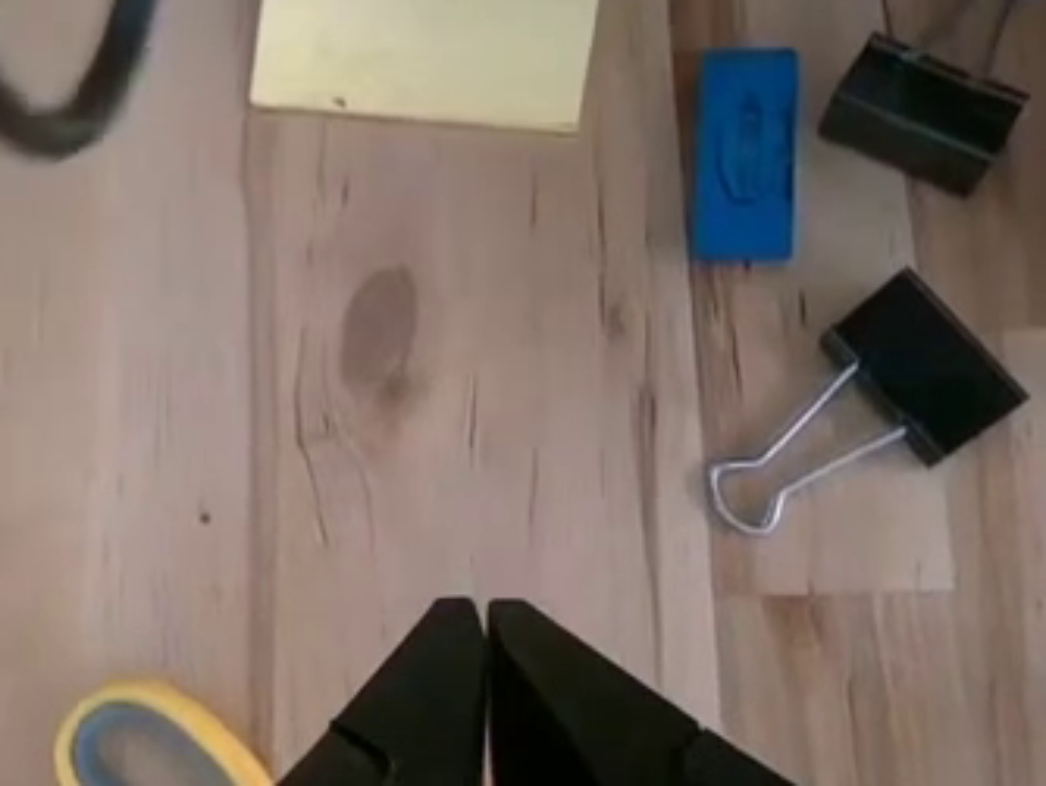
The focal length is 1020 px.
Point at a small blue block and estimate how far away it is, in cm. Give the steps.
Location: (743, 183)
Edges: (698, 155), (795, 157)
Size in the image = √((795 − 698)² + (157 − 155)²) = 97 px
Actual size ≈ 1.9 cm
Distance = focal length × actual size ÷ size in the image = 1020 × 1.9 ÷ 97 = 20.0 cm
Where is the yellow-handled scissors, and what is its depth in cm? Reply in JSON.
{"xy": [145, 706], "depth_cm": 20.1}
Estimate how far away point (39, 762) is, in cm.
21.4
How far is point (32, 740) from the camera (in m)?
0.216
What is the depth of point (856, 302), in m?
0.201
